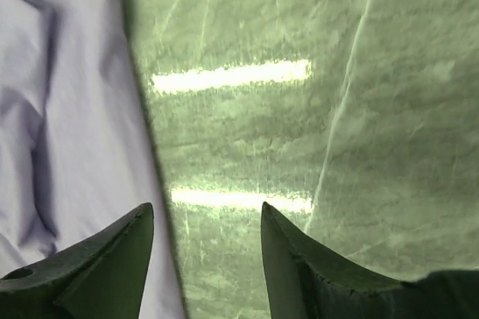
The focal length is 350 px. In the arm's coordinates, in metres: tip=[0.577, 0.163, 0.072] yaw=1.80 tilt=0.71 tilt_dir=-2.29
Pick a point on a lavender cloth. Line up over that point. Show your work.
Lavender cloth: pixel (38, 125)
Going straight down, the gripper lands at: (249, 176)
Offset right in the picture: about -0.165 m
Offset up in the picture: about 0.015 m
Picture right, in the arm's axes = (cos(yaw), sin(yaw)) = (cos(1.80), sin(1.80)) = (-0.227, 0.974)
Picture up, in the arm's axes = (-sin(yaw), cos(yaw)) = (-0.974, -0.227)
Move = offset right * picture right + offset up * picture up = -0.165 * (-0.227, 0.974) + 0.015 * (-0.974, -0.227) = (0.023, -0.164) m
Goal = tip + move = (0.577, 0.163) + (0.023, -0.164) = (0.600, -0.001) m
Length of the move = sqrt(0.023^2 + (-0.164)^2) = 0.166 m
Lined up to begin with (within 0.02 m)? 0.166 >= 0.02, so no
